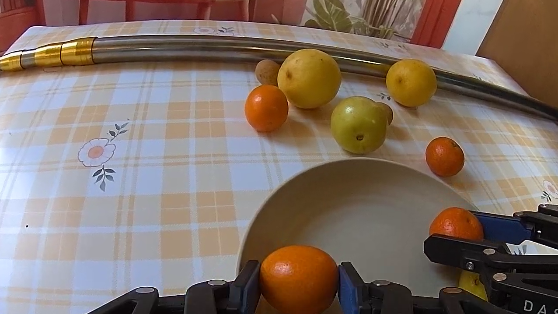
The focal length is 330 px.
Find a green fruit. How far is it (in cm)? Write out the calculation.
Location: (359, 125)
Edge pixels: (330, 116), (386, 134)
Apparent size = √((386 − 330)² + (134 − 116)²) = 59 px
True size ≈ 4.7 cm
Depth = focal length × true size / apparent size = 330 × 4.7 / 59 = 26.3 cm
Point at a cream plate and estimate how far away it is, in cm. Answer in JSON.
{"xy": [347, 168], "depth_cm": 22.6}
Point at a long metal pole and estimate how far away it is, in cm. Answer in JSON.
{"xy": [215, 47], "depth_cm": 31.1}
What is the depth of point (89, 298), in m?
0.152
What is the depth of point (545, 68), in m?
0.535
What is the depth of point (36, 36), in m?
0.324
